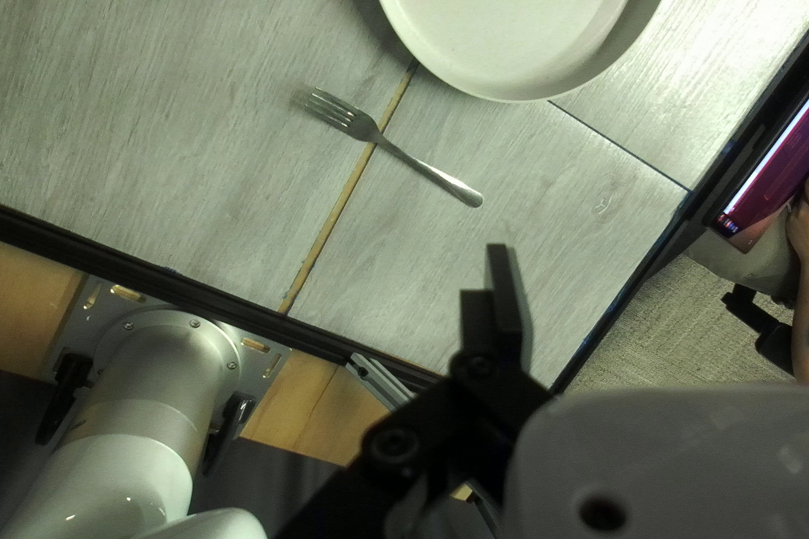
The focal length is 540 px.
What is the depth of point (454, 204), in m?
0.508
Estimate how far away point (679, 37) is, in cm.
48.4
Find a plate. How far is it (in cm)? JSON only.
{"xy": [517, 51], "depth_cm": 45.9}
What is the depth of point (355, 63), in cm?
44.2
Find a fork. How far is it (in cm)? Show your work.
Position in the image: (343, 117)
Opposite edges: (309, 96), (483, 198)
Size in pixels = sqrt((483 - 309)**2 + (198 - 96)**2) = 202 px
Real size ~ 17.8 cm
Distance = focal length * real size / size in pixels = 540 * 17.8 / 202 = 47.6 cm
